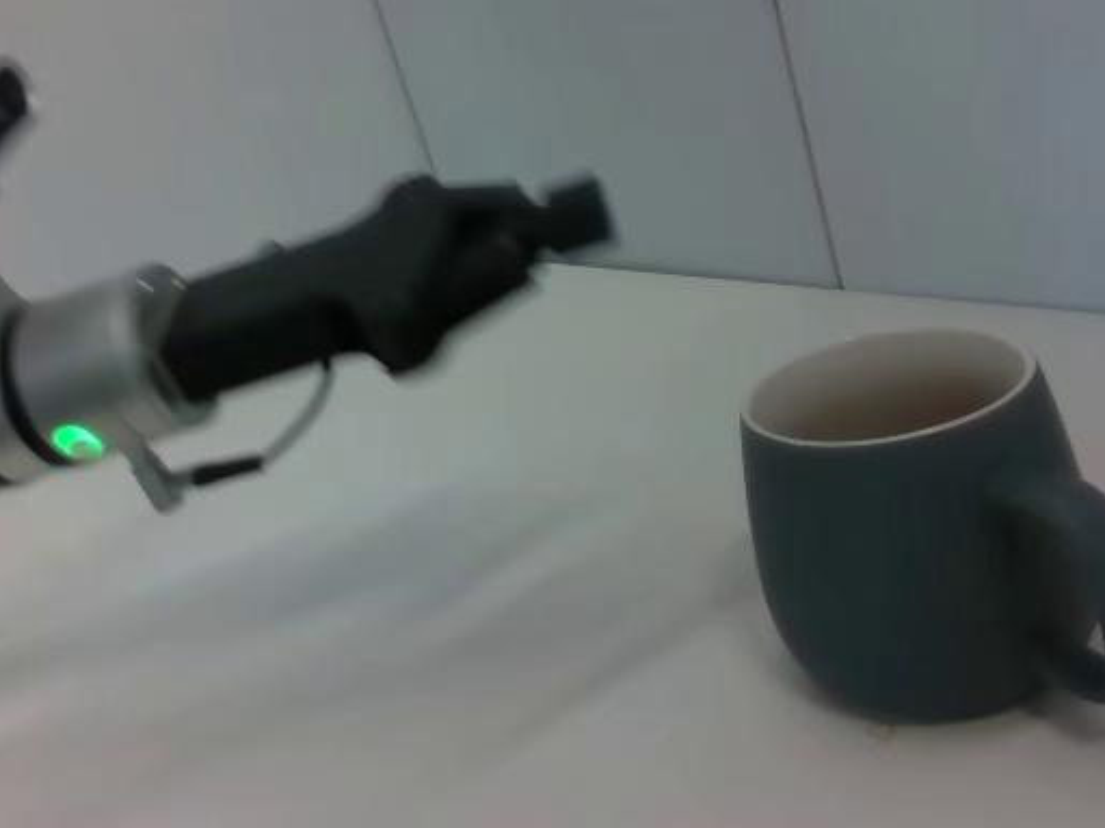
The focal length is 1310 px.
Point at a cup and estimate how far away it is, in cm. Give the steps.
Position in the image: (926, 526)
Opposite edges: (919, 330), (965, 718)
Size in pixels = sqrt((965 - 919)^2 + (718 - 330)^2) = 391 px
Actual size: about 11.2 cm
Distance = focal length * actual size / size in pixels = 1310 * 11.2 / 391 = 37.5 cm
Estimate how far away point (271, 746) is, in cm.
45.6
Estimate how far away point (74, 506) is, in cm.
74.8
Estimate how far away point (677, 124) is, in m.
0.747
